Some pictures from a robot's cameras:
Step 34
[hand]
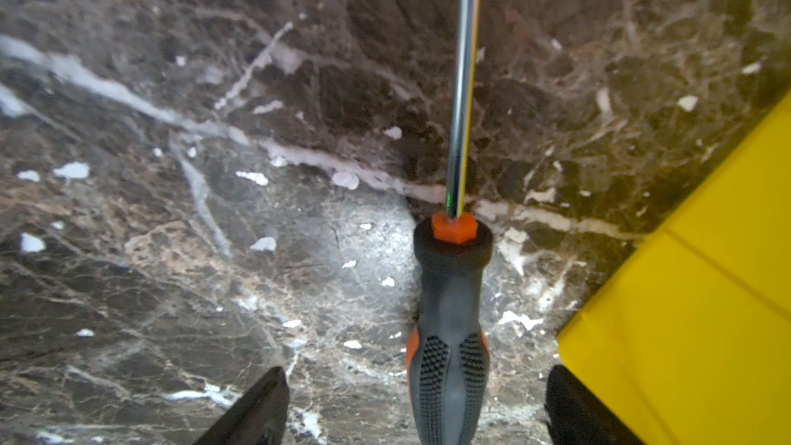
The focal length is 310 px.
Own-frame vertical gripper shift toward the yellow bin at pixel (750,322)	Up.
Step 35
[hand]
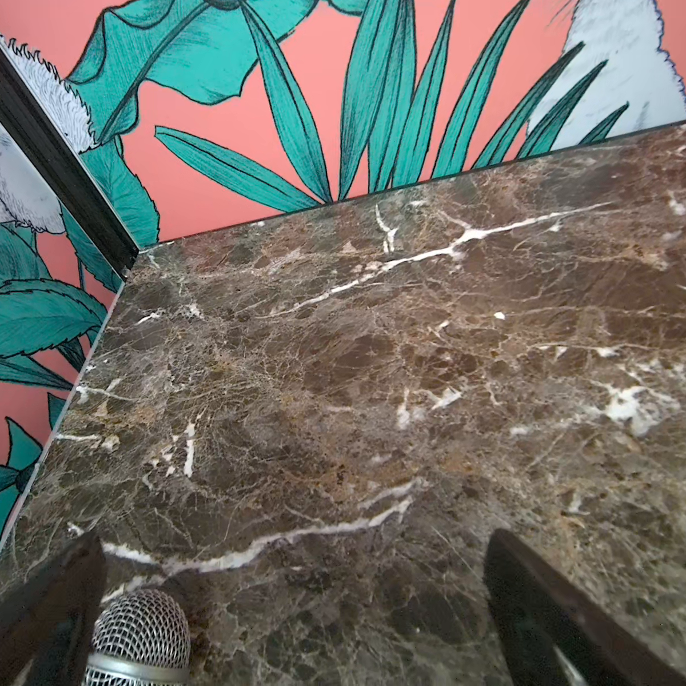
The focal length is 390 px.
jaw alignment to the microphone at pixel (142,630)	Left 67 mm, down 101 mm.
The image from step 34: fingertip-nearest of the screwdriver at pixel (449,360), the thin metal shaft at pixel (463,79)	The screwdriver.
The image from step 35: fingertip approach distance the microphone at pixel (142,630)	38 mm.
